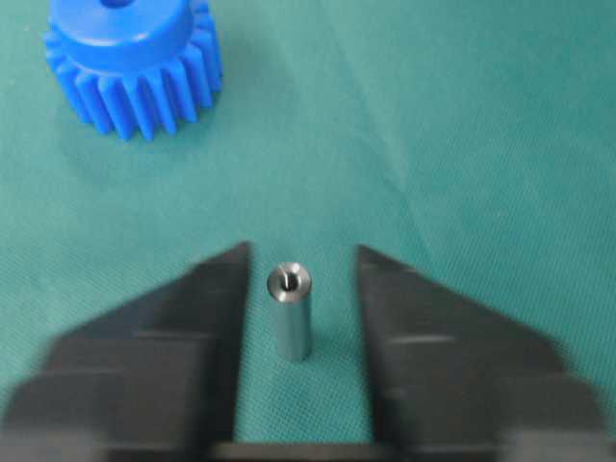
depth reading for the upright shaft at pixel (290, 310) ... 6.4 inches
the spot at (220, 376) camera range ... 4.8 inches
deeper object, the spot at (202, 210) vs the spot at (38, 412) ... The spot at (202, 210)
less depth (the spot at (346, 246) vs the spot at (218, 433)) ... The spot at (218, 433)
